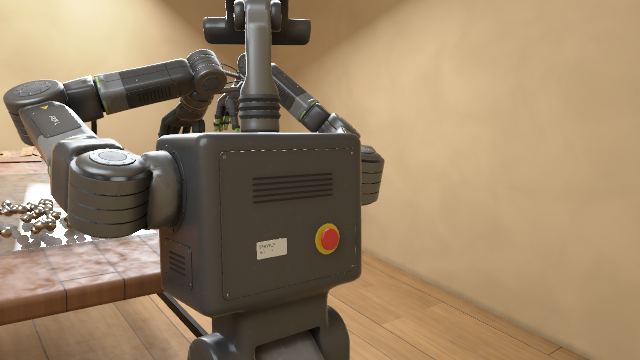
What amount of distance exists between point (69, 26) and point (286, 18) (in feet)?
10.416

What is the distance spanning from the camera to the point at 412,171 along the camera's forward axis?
10.374ft

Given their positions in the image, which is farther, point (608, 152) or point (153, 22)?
point (153, 22)

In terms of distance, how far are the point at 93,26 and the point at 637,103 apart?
11.116 feet

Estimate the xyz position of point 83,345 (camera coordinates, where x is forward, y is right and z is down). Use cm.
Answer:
(208.6, -102.4, 71.7)

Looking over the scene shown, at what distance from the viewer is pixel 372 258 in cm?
344.1

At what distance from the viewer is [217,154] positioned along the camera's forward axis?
2.023ft

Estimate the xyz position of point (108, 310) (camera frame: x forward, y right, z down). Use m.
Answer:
(2.393, -1.051, 0.649)

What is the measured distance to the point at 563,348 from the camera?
244.5 cm

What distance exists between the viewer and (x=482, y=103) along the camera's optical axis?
2.734 meters

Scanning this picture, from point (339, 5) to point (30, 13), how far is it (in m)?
2.120

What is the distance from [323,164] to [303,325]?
0.251m

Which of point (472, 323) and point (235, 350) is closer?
point (235, 350)

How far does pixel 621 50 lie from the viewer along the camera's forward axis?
2.175 meters

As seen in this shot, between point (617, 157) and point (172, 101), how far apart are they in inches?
123.46

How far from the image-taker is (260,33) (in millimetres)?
719

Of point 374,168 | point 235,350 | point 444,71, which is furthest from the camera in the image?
point 444,71

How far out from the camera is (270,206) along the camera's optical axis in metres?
0.670

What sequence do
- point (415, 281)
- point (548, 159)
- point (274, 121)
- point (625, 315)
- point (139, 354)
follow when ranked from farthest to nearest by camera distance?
point (415, 281) > point (548, 159) > point (625, 315) > point (139, 354) > point (274, 121)

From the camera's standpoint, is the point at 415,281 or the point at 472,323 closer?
the point at 472,323

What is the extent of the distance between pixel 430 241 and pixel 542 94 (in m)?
1.121

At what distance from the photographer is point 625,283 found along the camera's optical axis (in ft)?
7.279

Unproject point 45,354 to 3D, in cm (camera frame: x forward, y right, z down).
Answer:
(199.9, -114.0, 72.4)
